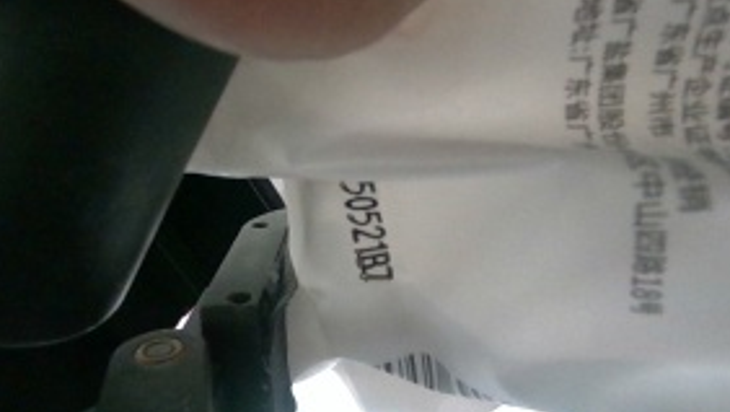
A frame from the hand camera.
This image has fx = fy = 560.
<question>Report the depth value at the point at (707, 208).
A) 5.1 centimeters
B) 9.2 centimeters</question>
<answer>A)</answer>
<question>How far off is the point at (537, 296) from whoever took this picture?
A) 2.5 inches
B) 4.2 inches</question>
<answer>A)</answer>
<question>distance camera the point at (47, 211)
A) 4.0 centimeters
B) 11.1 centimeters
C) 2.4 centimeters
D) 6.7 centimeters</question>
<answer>D)</answer>
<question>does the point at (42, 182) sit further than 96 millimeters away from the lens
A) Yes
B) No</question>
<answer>B)</answer>
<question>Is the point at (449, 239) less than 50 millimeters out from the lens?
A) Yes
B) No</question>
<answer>B)</answer>
